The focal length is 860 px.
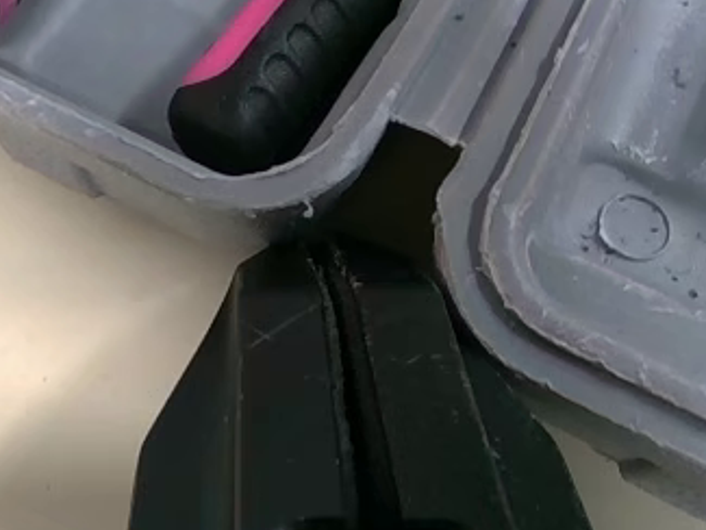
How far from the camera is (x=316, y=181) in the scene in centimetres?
8.1

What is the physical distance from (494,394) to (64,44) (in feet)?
0.225

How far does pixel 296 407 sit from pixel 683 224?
0.053 m

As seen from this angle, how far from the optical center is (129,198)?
3.59 inches

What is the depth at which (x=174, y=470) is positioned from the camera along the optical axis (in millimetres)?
62

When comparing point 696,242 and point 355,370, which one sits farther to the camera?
point 696,242

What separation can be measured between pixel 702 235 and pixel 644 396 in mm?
28

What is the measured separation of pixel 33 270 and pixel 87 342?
0.44 inches

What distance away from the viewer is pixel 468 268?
0.080m

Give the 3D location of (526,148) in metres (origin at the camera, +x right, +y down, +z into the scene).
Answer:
(0.017, -0.012, 0.086)

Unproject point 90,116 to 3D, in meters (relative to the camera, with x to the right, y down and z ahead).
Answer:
(-0.027, -0.015, 0.083)

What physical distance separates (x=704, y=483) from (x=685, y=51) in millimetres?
52

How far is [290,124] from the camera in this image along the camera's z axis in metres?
0.088

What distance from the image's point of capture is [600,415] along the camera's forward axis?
0.076 meters

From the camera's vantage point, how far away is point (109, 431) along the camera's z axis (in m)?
0.093

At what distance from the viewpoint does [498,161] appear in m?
0.087

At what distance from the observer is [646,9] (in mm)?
105

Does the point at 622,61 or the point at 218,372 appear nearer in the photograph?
the point at 218,372

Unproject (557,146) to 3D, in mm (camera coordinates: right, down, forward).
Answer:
(20, -12, 86)

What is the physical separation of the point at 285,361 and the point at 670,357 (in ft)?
0.113

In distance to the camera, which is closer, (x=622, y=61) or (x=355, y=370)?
(x=355, y=370)
